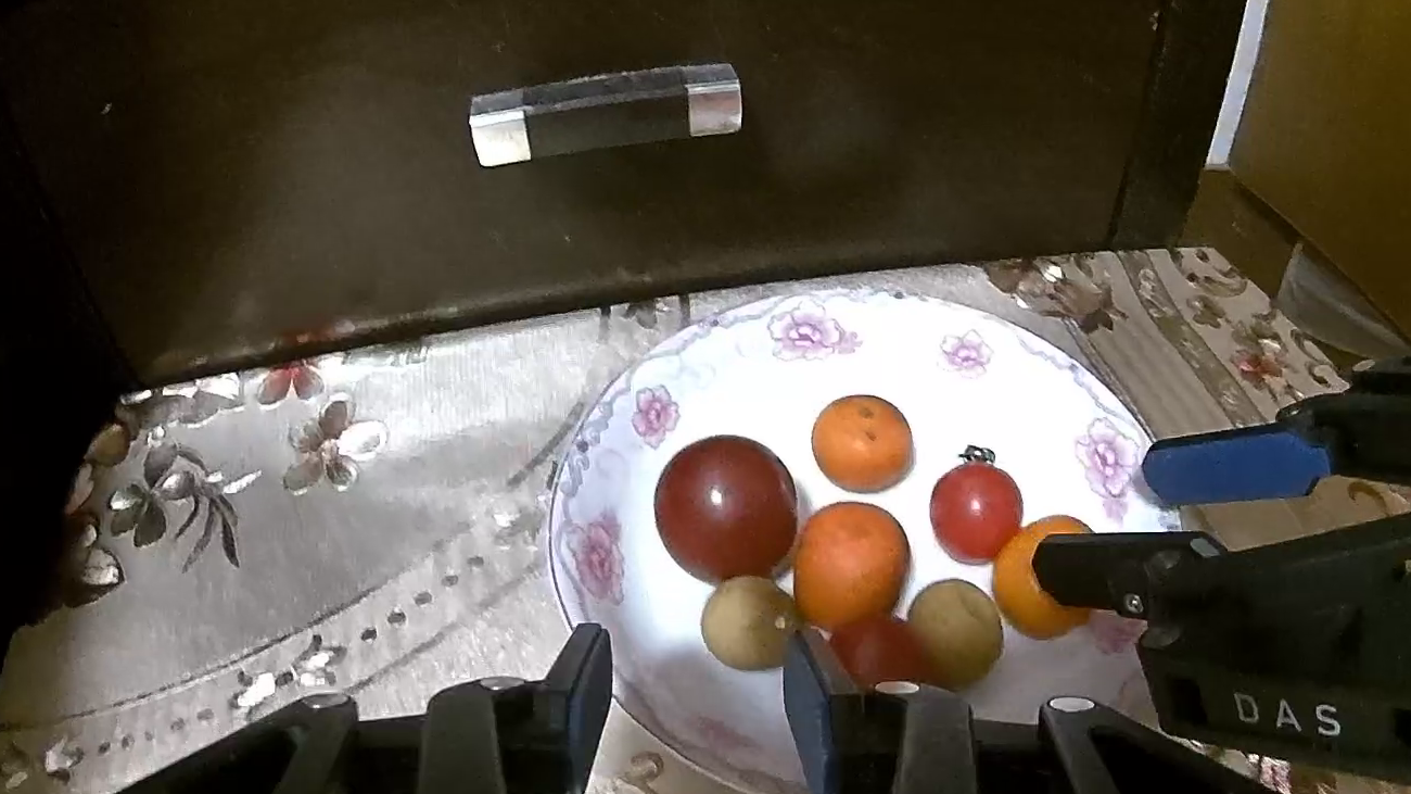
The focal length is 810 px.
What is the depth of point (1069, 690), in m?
0.193
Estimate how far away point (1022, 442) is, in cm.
25.4
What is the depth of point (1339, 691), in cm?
8.4
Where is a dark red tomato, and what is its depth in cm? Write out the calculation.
Location: (975, 501)
Edges: (942, 546), (1006, 473)
Size in the image = √((1006 − 942)² + (546 − 473)²) = 97 px
Physical size ≈ 2.8 cm
Depth = focal length × physical size / size in the image = 810 × 2.8 / 97 = 23.4 cm
